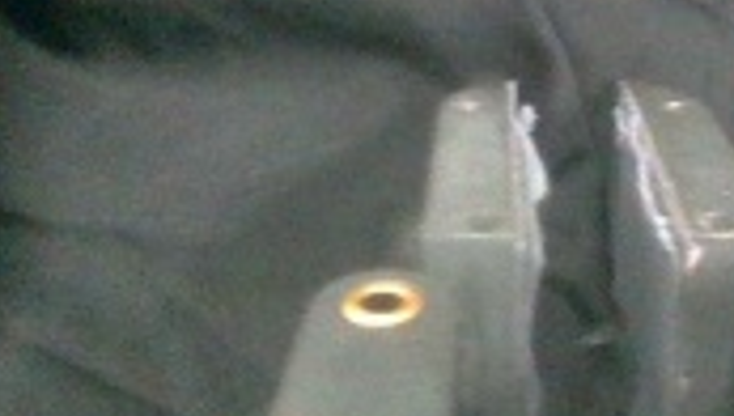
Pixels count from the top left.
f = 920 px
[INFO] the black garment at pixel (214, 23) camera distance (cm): 9.5
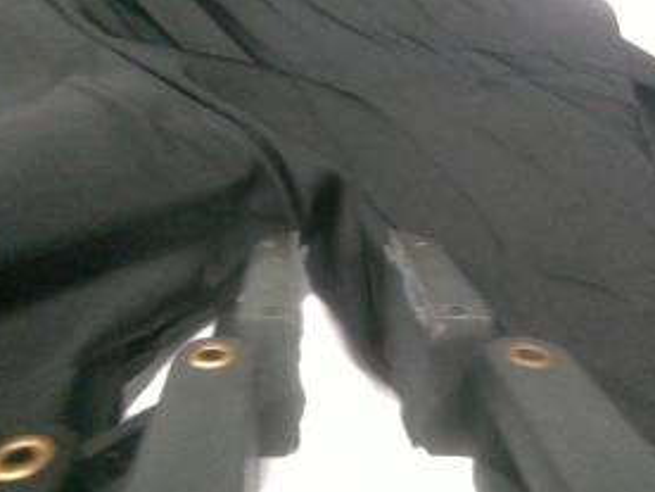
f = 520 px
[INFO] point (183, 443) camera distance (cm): 5.4
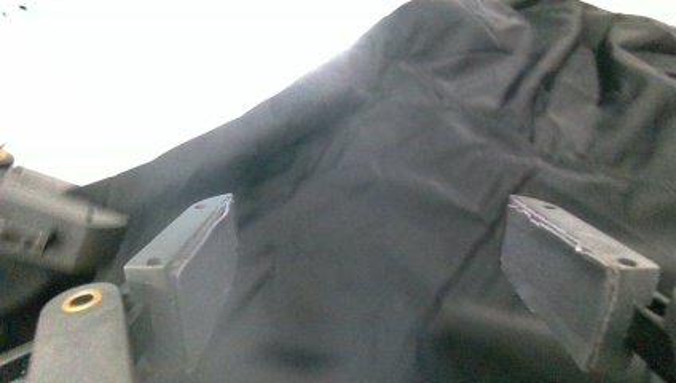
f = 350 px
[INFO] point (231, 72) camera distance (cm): 26.6
